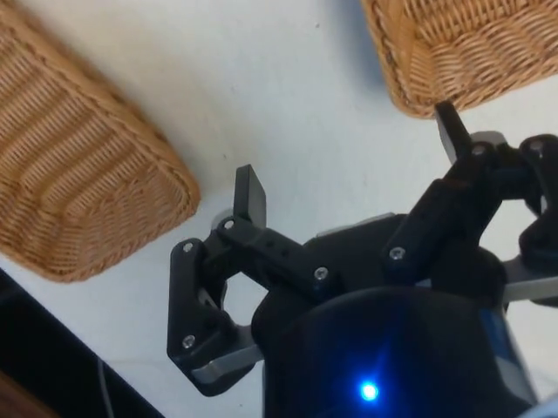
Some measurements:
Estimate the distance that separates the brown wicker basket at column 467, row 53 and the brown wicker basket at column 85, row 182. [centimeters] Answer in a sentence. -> The distance is about 34.5 centimeters.
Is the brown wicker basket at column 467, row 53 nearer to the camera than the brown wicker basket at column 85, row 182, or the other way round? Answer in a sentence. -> The brown wicker basket at column 467, row 53 is nearer the lens.
